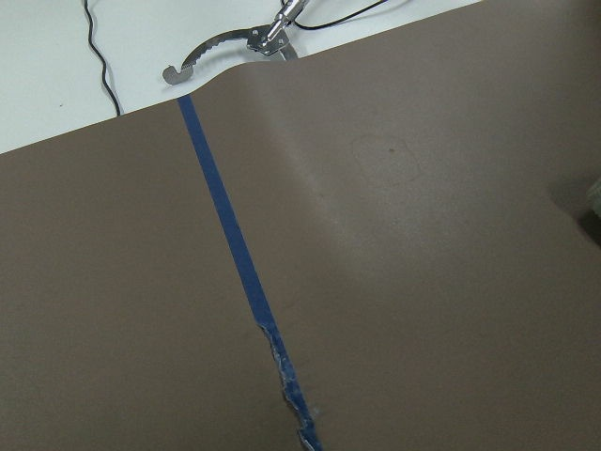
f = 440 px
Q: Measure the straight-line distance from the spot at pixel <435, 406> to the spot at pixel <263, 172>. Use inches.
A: My estimate is 7.0in.
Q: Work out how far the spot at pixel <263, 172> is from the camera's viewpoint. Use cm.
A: Approximately 29.8cm.
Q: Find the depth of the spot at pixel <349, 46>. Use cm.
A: That's 35.9cm.
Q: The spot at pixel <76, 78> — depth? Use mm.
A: It's 521mm away.
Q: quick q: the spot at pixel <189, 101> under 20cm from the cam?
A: No
